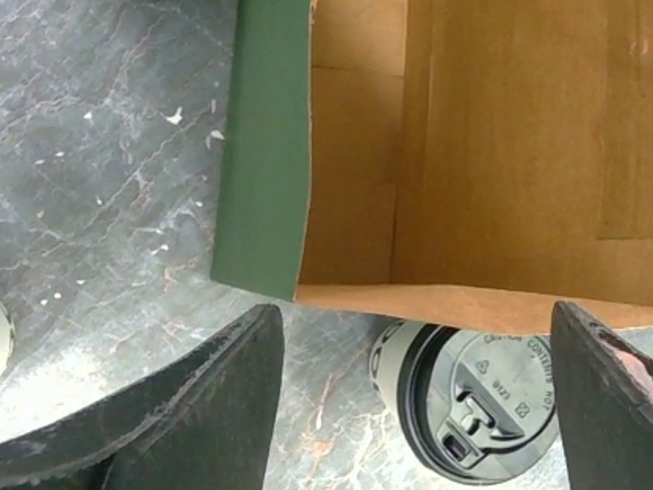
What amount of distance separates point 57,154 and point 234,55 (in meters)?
0.11

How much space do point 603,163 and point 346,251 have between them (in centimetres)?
22.0

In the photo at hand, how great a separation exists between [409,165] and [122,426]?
13.39 inches

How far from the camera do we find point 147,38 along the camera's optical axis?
40.6 centimetres

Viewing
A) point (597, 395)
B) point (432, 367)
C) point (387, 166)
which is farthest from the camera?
point (387, 166)

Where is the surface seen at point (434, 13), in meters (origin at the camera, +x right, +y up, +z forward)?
(0.063, 0.135, 0.386)

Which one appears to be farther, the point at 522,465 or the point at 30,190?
the point at 30,190

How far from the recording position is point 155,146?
15.95 inches

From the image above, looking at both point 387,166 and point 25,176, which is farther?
point 387,166

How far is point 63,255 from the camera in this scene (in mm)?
394

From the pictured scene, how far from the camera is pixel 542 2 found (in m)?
0.26

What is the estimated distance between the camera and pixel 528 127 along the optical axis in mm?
271

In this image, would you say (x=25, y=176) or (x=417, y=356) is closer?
(x=417, y=356)

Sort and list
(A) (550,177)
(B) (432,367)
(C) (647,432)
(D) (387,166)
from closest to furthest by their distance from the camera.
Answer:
(C) (647,432) → (A) (550,177) → (B) (432,367) → (D) (387,166)

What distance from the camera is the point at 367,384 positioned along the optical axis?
42.8cm

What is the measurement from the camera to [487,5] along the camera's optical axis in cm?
31.5

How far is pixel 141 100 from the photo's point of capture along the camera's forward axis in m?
0.40

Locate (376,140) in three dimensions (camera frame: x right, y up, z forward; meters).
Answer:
(0.033, 0.067, 0.430)

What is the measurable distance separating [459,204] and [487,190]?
0.094 feet

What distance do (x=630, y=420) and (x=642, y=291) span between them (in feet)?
0.39

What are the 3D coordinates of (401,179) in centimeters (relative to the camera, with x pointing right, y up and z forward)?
(4.8, 4.1, 42.2)

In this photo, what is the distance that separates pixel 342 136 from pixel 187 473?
34.9cm

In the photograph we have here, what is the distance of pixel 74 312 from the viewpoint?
0.39m
